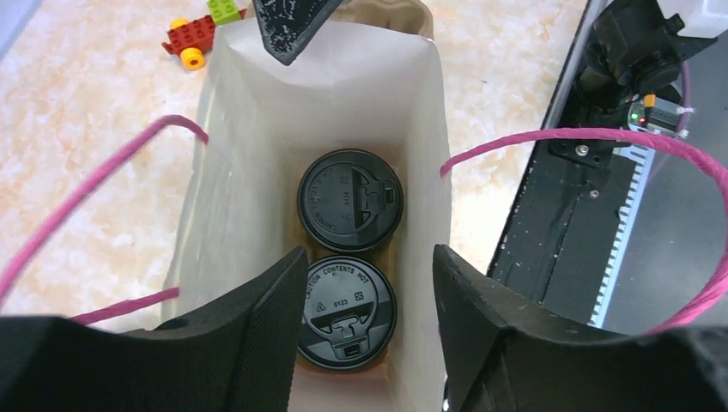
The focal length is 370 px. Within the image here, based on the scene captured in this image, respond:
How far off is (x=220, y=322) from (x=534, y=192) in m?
0.429

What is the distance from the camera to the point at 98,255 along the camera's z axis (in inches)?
17.44

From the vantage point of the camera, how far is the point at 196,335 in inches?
2.45

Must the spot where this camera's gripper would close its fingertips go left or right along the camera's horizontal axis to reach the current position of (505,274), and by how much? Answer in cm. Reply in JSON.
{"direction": "right", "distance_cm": 15.3}

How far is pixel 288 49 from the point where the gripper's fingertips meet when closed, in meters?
0.090

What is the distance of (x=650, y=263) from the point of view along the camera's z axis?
413 millimetres

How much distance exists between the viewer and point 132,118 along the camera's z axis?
1.575 feet

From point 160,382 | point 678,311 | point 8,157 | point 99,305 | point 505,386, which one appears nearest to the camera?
point 160,382

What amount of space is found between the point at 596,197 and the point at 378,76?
0.341 metres

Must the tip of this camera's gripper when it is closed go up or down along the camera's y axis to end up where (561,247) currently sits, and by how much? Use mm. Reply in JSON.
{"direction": "down", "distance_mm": 28}

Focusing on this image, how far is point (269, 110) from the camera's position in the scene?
25.0 centimetres

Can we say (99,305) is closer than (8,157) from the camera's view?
Yes

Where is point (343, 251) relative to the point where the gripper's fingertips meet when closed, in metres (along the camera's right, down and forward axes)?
(-0.021, 0.016, 0.147)

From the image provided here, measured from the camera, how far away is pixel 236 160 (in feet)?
0.721

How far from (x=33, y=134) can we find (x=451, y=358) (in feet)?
1.995

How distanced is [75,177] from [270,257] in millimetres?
352

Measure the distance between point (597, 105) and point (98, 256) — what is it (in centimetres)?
62.2

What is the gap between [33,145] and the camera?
0.477 m

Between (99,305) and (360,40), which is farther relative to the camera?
(99,305)

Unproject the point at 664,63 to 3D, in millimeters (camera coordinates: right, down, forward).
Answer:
(266, -129, 332)

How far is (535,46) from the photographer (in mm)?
481

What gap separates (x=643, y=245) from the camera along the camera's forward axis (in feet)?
1.369

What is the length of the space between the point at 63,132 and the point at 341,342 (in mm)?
474

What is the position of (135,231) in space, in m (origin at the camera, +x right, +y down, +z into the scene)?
(-0.286, 0.031, 0.448)

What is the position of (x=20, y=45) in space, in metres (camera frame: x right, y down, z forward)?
(-0.485, -0.222, 0.510)

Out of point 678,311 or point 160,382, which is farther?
point 678,311

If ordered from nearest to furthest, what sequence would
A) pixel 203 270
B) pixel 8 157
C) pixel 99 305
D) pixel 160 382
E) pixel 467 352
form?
pixel 160 382, pixel 467 352, pixel 203 270, pixel 99 305, pixel 8 157
